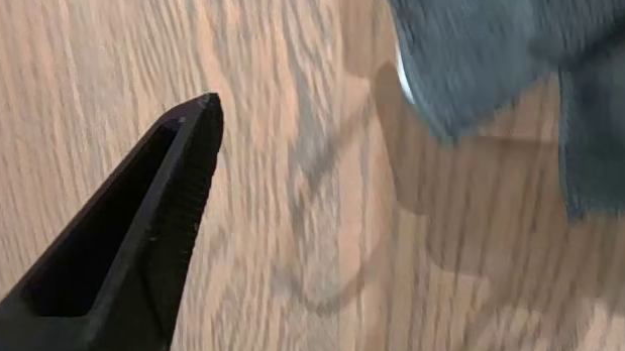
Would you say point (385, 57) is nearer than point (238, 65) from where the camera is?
Yes

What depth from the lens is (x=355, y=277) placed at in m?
0.263

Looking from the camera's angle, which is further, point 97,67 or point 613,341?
point 97,67

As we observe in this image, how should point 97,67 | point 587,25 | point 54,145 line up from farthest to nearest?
point 54,145
point 97,67
point 587,25

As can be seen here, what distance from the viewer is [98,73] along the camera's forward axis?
0.912 feet

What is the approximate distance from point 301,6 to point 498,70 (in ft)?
0.252

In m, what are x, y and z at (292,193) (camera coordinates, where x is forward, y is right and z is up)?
(0.258, -0.008, -0.006)

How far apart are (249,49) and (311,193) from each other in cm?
5.9

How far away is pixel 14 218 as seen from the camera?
35.5cm

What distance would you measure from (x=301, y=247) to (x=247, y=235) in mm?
25

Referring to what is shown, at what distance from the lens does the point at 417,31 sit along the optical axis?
176mm

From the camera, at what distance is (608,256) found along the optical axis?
20.7 cm

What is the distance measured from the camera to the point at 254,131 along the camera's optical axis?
253mm

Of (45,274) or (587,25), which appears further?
(587,25)

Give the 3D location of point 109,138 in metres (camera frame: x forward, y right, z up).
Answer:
(0.293, -0.088, 0.017)

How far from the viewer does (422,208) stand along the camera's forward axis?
0.764 ft

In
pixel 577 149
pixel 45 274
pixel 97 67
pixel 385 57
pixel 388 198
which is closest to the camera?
pixel 45 274

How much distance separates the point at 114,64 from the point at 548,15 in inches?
7.07

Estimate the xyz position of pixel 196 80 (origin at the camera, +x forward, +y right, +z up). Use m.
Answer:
(0.255, -0.045, 0.037)

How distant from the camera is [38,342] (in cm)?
7.3

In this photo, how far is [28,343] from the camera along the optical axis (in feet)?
0.238

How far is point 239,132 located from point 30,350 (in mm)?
188

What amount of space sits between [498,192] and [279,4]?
3.88 inches
